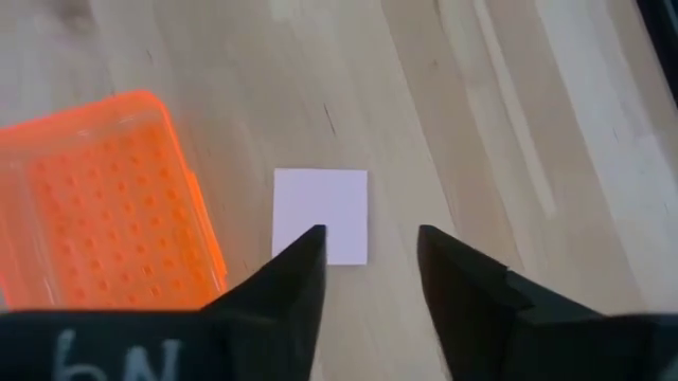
**For the orange lid at 101,201, what's the left/right correction for the gripper?
(A) left 7.6 inches (B) right 7.6 inches**
A

**What forward advance puts the fingertips level with the orange lid at 101,201?
(A) 3.3 inches (B) 5.7 inches**
B

